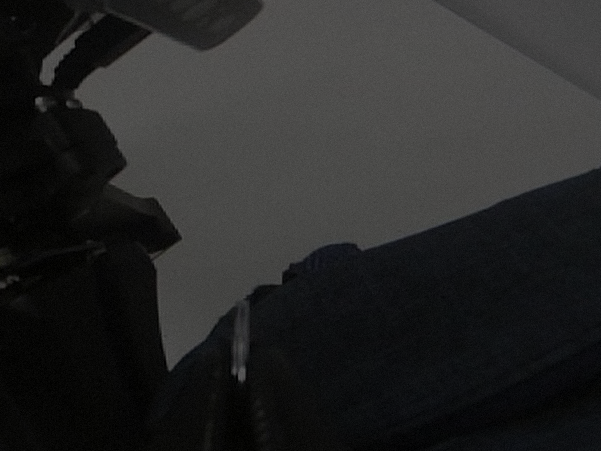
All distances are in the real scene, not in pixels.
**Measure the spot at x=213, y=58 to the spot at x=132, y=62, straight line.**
3.1 in.

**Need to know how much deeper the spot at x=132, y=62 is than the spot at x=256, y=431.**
23.7 in.

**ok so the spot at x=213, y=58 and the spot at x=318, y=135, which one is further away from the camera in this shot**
The spot at x=213, y=58.

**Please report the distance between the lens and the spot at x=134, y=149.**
23.3 in.

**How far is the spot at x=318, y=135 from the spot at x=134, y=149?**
6.0 in.

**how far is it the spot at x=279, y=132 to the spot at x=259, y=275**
6.2 in.

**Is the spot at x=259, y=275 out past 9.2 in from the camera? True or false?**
True.

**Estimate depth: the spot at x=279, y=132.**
23.3 in.

